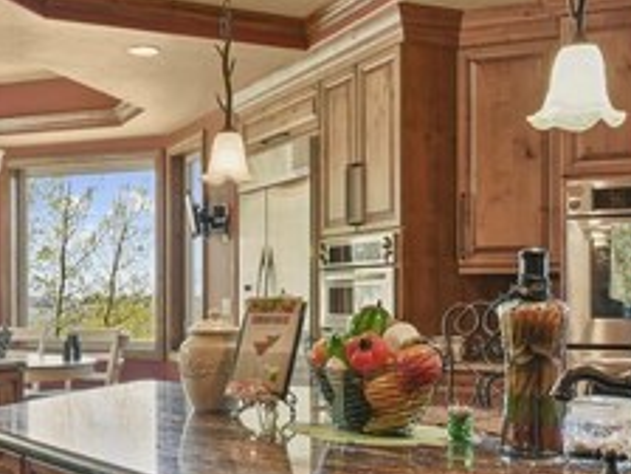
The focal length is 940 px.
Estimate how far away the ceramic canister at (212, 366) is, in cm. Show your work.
Edges: (213, 318), (198, 414)
Actual size ~ 22.2 cm
Size in pixels = sqrt((213 - 198)**2 + (414 - 318)**2) = 97 px
Distance = focal length * actual size / size in pixels = 940 * 22.2 / 97 = 215.1 cm
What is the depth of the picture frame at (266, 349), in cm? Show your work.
Edges: (278, 295), (257, 401)
Actual size ~ 24.2 cm
Size in pixels = sqrt((278 - 257)**2 + (401 - 295)**2) = 108 px
Distance = focal length * actual size / size in pixels = 940 * 24.2 / 108 = 210.6 cm
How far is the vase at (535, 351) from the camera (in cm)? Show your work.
Edges: (530, 248), (530, 457)
Actual size ~ 35.4 cm
Size in pixels = 457 - 248 = 209 px
Distance = focal length * actual size / size in pixels = 940 * 35.4 / 209 = 159.2 cm
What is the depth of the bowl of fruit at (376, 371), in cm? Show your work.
Edges: (311, 367), (442, 367)
Actual size ~ 25.3 cm
Size in pixels = 442 - 311 = 131 px
Distance = focal length * actual size / size in pixels = 940 * 25.3 / 131 = 181.5 cm
